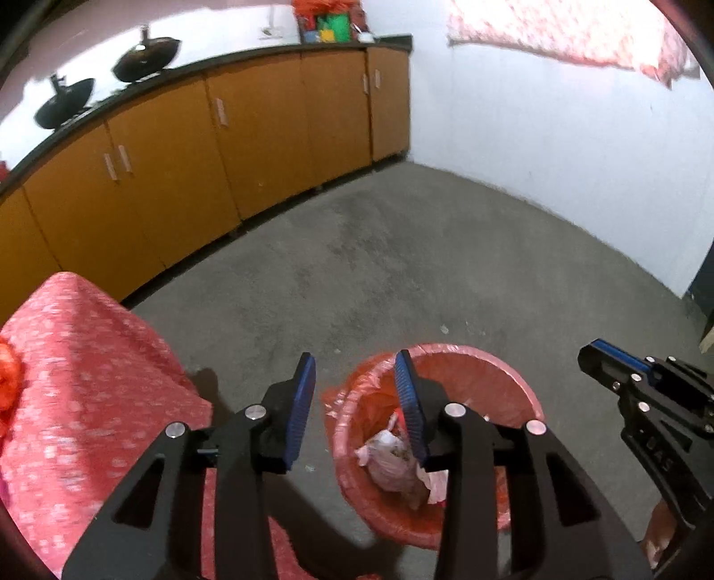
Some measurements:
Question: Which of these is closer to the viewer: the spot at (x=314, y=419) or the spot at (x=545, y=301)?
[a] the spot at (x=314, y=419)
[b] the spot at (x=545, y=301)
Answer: a

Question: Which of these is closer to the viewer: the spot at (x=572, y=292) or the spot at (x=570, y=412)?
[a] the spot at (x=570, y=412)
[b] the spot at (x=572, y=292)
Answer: a

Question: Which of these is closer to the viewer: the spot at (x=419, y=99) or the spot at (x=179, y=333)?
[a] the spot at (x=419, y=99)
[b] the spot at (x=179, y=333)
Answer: b

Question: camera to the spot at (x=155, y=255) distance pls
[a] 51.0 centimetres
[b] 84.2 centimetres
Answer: b

